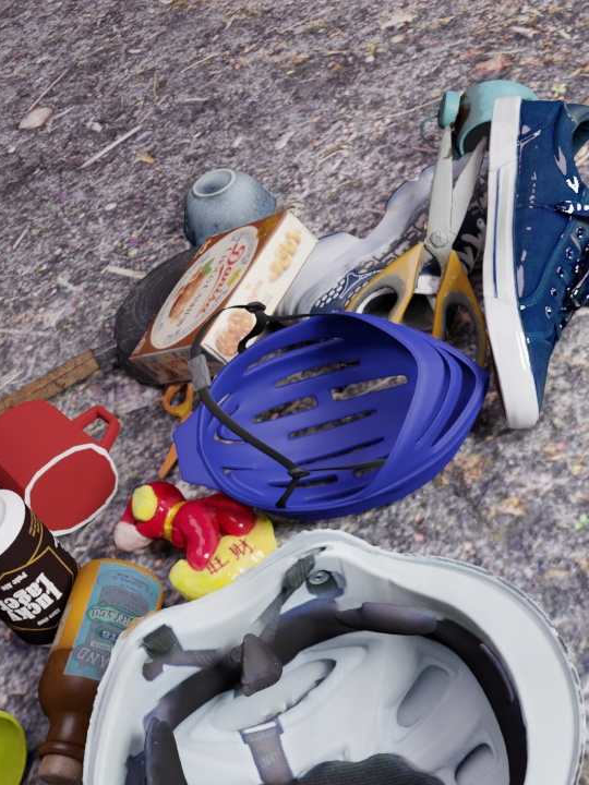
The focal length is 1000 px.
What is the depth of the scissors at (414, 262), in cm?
83.4
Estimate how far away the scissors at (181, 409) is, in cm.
90.0
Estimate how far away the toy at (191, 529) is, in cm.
78.3
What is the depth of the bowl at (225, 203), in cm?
109.6
